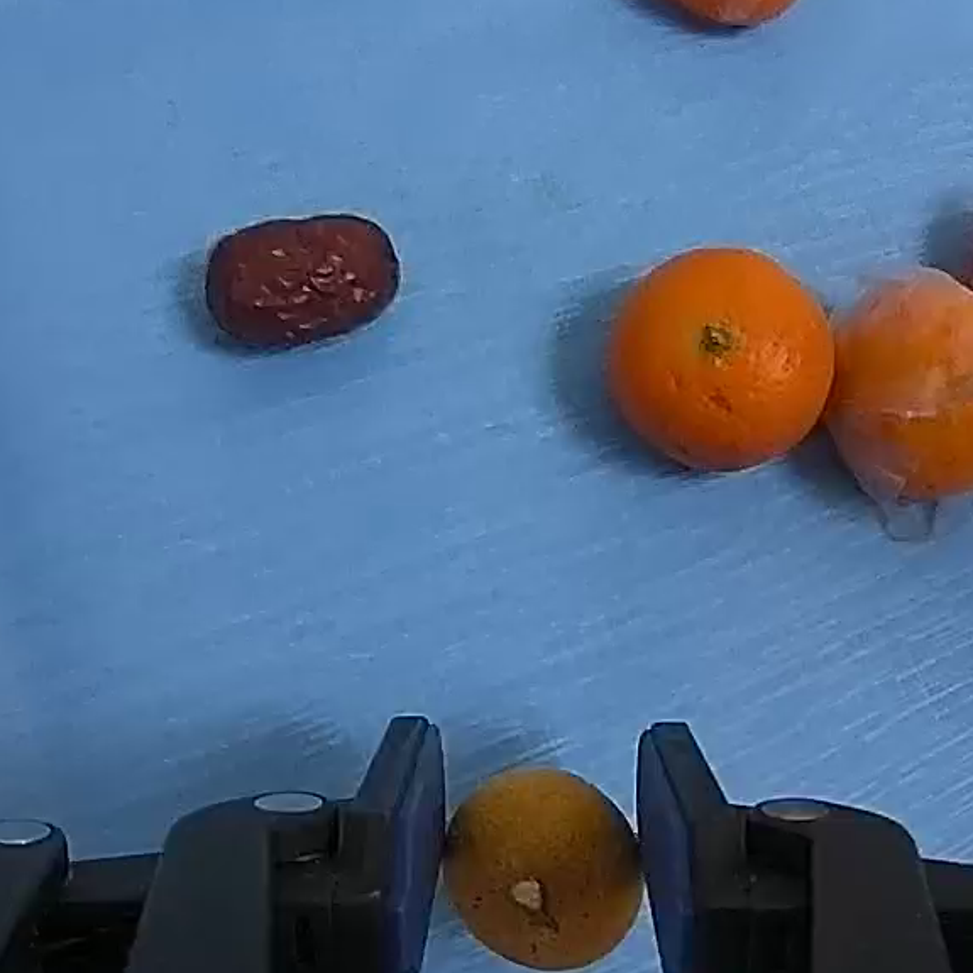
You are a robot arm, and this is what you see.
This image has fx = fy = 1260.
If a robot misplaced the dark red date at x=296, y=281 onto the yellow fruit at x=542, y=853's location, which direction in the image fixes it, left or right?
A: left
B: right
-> A: left
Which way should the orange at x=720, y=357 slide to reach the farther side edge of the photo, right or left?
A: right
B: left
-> B: left
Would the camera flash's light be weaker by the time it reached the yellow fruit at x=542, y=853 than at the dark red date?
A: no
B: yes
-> A: no
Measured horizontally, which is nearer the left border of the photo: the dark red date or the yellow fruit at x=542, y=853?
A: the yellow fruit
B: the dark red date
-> B: the dark red date
